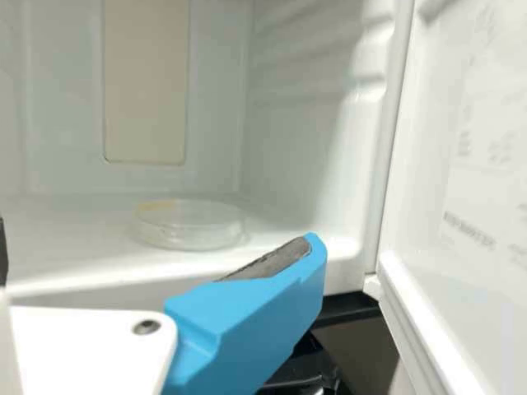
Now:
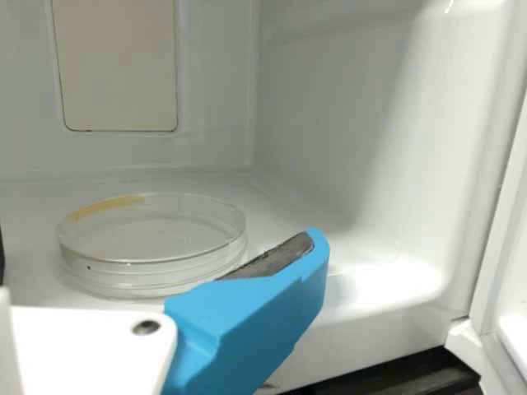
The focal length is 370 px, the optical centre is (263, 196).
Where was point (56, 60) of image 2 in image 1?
[102, 111]
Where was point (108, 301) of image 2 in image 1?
[167, 250]
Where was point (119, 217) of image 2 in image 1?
[160, 213]
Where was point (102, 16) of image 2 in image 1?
[137, 82]
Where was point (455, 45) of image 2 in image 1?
[360, 116]
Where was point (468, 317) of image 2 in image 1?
[375, 273]
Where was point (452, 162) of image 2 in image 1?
[360, 179]
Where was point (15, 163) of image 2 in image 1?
[63, 183]
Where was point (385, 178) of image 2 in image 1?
[328, 192]
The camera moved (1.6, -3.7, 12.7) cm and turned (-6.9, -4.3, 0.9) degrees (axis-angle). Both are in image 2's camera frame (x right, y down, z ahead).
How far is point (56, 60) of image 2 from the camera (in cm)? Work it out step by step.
Match in image 1: (102, 111)
Lens distortion: small
With the camera's turn undone = (102, 111) rotated by (6.9, 4.3, -0.9) degrees = (127, 68)
Disparity in x = 127 - 56 = 71 px
Pixels from centre = 127 - 263 = -136 px
Depth = (focal length * move right - pixels from centre * move ahead) / disparity = (370 * 1.6 - (-136) * 12.7) / 71 = (592 - (-1727.2)) / 71 = 2319.2 / 71 = 32.7 cm
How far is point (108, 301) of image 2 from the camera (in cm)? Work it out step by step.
Match in image 1: (167, 250)
Lens distortion: small
With the camera's turn undone = (167, 250) rotated by (6.9, 4.3, -0.9) degrees = (197, 206)
Disparity in y = 206 - 301 = -95 px
Pixels from centre = 206 - 196 = 10 px
Depth = (focal length * move down - pixels from centre * move ahead) / disparity = (370 * (-3.7) - 10 * 12.7) / (-95) = (-1369 - 127) / (-95) = -1496 / (-95) = 15.7 cm
